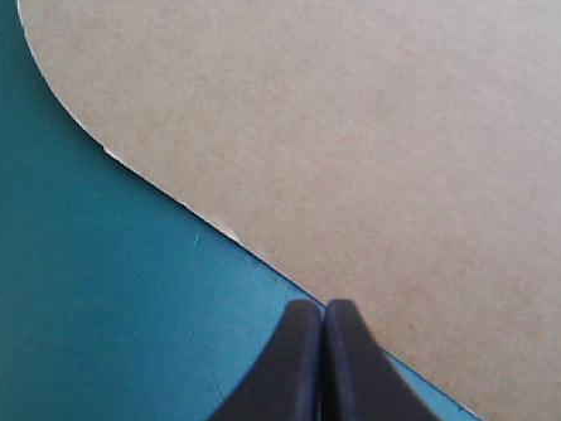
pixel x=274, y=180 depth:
23.8 cm
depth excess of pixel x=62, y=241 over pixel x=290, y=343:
13.8 cm
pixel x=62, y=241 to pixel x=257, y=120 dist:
8.6 cm
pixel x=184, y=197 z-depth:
23.9 cm
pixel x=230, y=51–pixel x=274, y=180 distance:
6.2 cm
